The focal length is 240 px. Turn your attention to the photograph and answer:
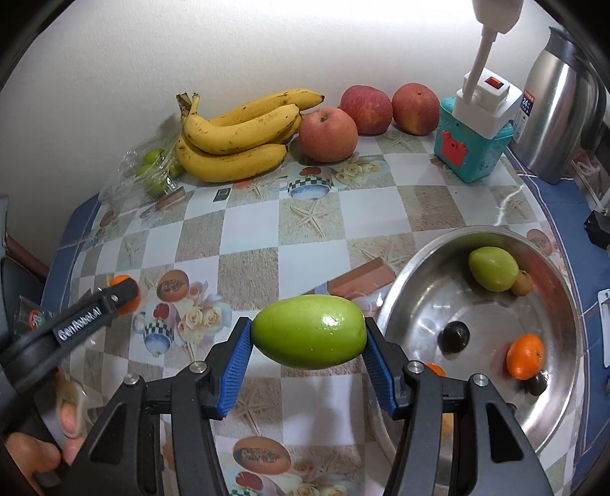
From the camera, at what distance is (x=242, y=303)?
21.7 cm

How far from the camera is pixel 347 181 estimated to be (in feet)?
0.837

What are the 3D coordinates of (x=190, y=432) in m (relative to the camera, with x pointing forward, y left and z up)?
(0.046, 0.031, -0.047)

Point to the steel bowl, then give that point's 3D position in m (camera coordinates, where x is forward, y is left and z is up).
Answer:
(419, 274), at (0.171, -0.092, -0.010)

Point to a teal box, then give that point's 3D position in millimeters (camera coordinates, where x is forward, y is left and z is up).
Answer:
[470,155], at (194, -188, 121)

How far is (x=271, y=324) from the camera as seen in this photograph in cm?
10.2

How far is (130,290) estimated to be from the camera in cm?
15.7

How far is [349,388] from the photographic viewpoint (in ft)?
0.550

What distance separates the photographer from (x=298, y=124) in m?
0.281

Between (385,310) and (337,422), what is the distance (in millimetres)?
100

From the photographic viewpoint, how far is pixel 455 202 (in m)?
0.220

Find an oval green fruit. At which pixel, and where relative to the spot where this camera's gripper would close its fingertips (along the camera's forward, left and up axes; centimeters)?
[308, 330], offset (-3.3, -0.1, 0.8)

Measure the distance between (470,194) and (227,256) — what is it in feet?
0.966

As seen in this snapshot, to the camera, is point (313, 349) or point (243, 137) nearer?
point (313, 349)

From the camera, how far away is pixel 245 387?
0.182m

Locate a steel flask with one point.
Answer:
(557, 111)

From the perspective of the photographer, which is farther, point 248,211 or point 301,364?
point 248,211

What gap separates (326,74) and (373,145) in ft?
0.474

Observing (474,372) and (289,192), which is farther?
(289,192)

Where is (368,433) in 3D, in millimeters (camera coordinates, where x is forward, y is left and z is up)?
(147, -52, -137)

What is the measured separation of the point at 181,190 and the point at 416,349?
37.3cm
